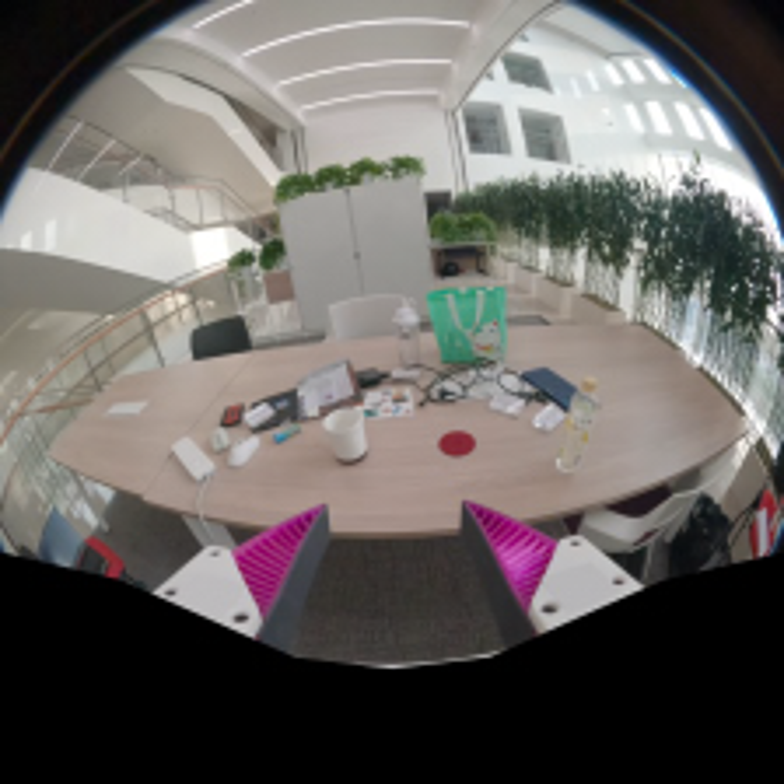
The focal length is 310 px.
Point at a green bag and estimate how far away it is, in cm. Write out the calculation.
Pixel: (467, 327)
Opposite edges: (467, 288), (467, 362)
Apparent size = 362 - 288 = 74 px
True size ~ 25.4 cm
Distance = focal length * true size / apparent size = 310 * 25.4 / 74 = 106.4 cm
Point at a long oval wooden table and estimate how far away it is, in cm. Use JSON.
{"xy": [421, 474], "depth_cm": 66.0}
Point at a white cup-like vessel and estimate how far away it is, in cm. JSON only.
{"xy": [348, 432], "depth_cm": 66.2}
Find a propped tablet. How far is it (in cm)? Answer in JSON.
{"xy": [327, 390], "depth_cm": 98.8}
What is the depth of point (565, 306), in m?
3.234
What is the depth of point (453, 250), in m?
3.258
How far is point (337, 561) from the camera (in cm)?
122.9
